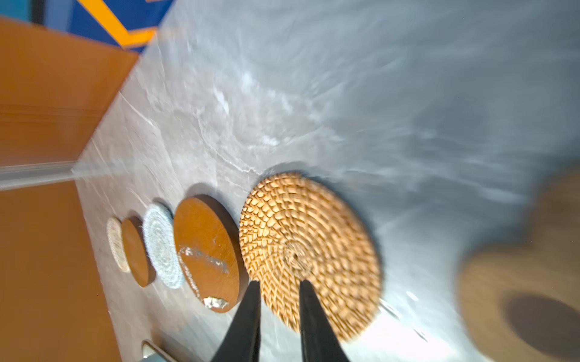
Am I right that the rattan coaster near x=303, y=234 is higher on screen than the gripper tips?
Yes.
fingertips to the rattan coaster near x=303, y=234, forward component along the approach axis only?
Roughly 3.8 cm.
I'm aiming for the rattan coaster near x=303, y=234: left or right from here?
Right.
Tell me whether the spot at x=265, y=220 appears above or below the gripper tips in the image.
Above.
